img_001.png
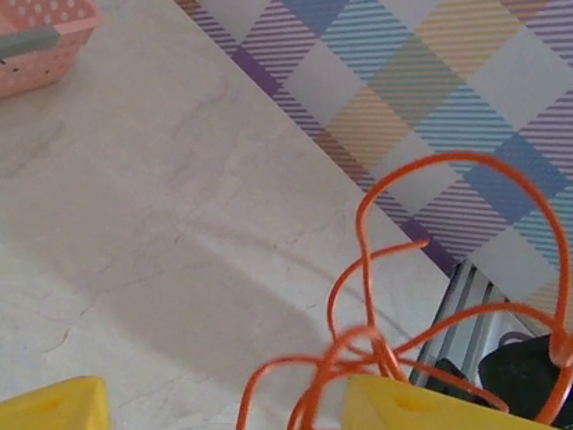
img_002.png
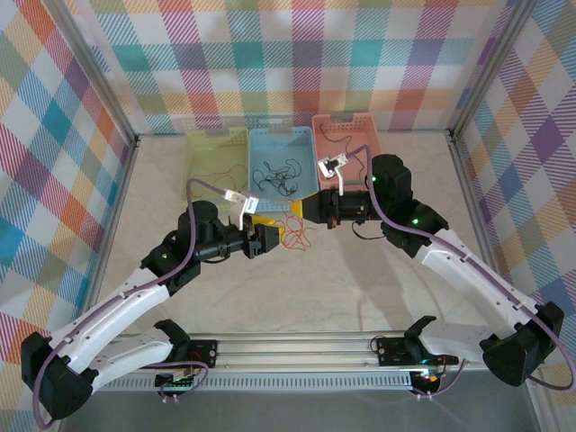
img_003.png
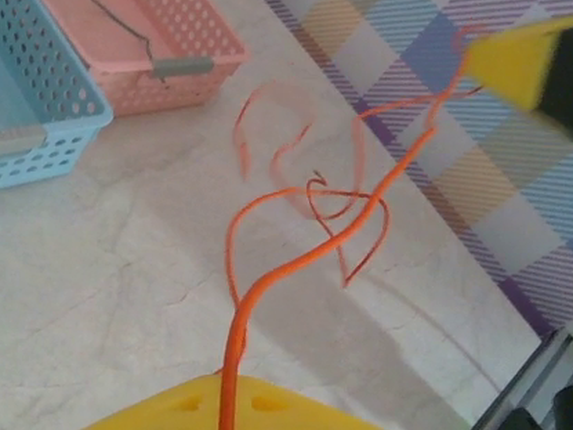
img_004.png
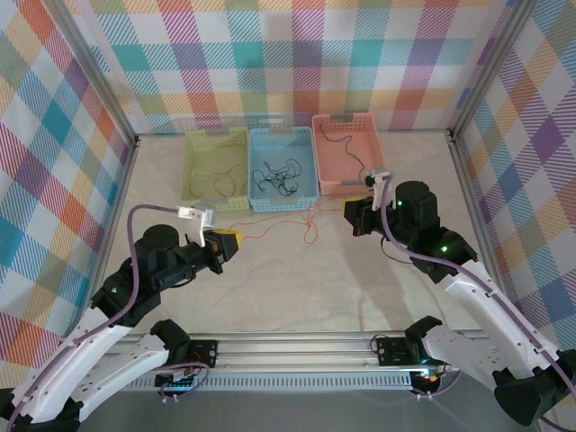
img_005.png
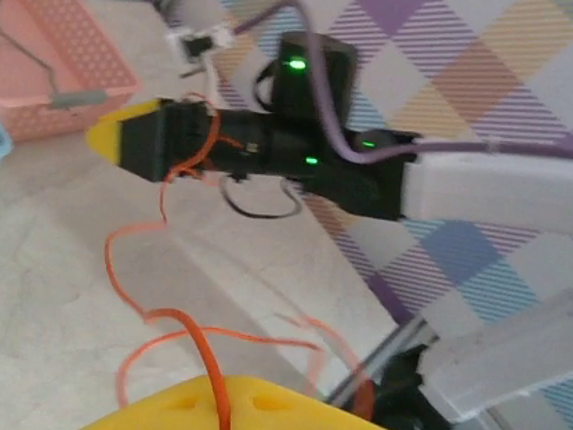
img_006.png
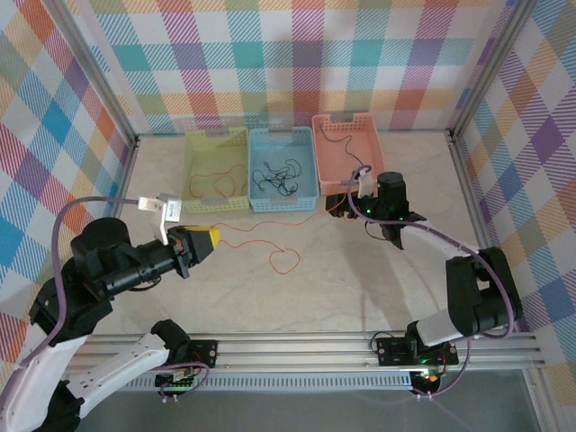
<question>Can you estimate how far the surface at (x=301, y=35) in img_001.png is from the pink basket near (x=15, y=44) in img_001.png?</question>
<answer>Approximately 456 millimetres</answer>
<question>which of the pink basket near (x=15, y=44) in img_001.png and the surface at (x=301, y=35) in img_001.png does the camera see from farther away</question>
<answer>The surface at (x=301, y=35) in img_001.png</answer>
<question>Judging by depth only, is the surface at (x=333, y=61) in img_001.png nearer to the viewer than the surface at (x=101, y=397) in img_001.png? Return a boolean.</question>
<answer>False</answer>
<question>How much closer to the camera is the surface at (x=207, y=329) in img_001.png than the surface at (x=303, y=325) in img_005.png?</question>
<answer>281 millimetres</answer>
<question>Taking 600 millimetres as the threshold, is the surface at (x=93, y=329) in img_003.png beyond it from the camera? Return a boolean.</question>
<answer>False</answer>
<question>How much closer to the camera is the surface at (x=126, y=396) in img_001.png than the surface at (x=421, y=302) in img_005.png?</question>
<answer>546 millimetres</answer>
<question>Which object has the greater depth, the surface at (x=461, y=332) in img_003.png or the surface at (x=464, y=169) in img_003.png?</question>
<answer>The surface at (x=464, y=169) in img_003.png</answer>
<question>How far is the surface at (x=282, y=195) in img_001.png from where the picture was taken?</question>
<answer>Approximately 605 millimetres</answer>
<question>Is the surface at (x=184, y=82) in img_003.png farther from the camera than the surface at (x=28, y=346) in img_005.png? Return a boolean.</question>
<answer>True</answer>
